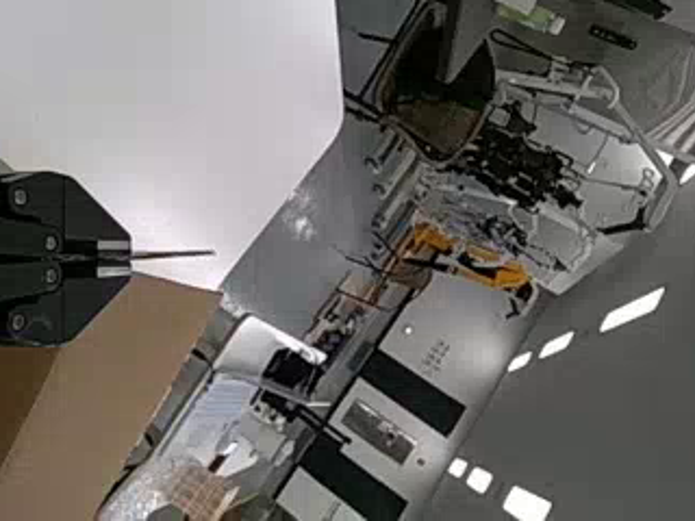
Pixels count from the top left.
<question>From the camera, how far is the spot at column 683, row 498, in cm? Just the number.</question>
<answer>284.7</answer>
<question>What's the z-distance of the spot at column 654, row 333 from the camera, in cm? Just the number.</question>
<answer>457.5</answer>
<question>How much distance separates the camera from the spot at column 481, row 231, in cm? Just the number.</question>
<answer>411.5</answer>
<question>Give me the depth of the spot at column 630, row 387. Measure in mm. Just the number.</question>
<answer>4376</answer>
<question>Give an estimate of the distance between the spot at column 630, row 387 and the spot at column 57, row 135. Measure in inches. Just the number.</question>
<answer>199.1</answer>
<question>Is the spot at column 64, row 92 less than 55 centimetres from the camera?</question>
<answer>yes</answer>
